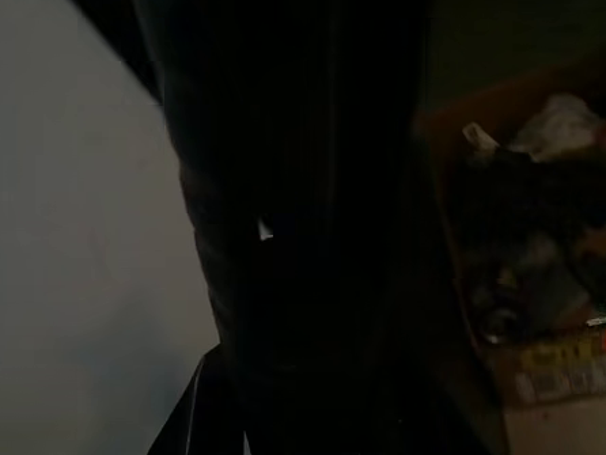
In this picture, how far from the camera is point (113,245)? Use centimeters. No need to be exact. ~35 centimeters
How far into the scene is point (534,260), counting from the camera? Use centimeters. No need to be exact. ~76 centimeters
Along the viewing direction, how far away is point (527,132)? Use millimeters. ~957 millimeters
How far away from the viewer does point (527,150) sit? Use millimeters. ~930 millimeters
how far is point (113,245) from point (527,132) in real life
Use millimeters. ~799 millimeters
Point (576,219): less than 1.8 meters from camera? Yes
